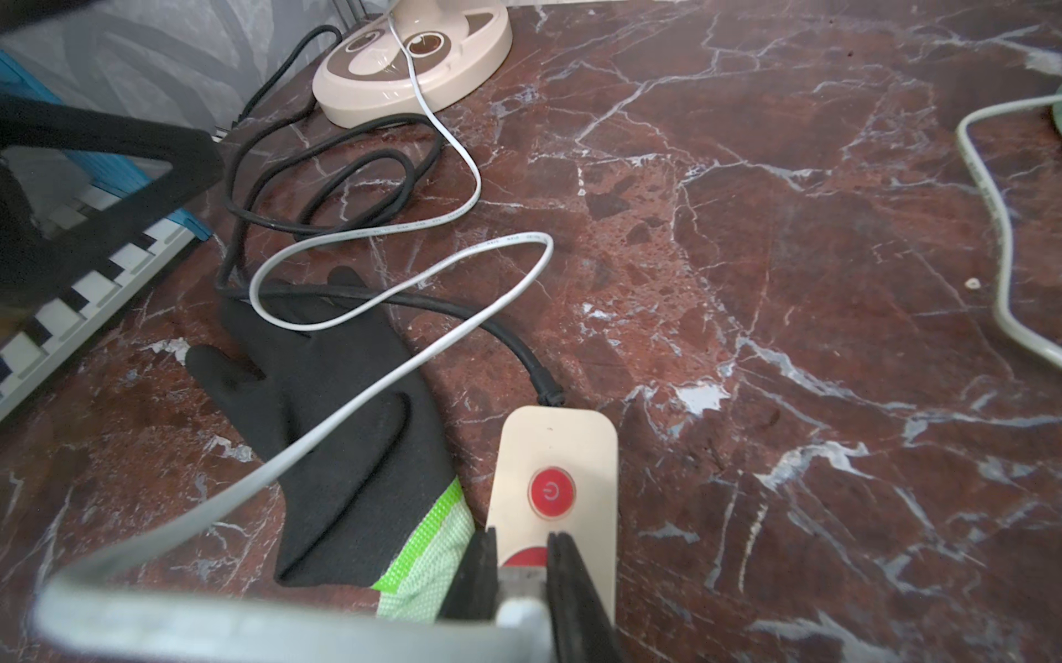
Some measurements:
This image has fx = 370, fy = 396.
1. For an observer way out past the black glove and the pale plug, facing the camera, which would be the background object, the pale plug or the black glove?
The pale plug
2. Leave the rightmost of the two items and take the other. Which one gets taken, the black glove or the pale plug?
The black glove
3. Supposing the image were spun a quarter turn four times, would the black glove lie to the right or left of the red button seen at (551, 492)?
Left
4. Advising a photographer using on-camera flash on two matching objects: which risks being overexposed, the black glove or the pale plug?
The pale plug
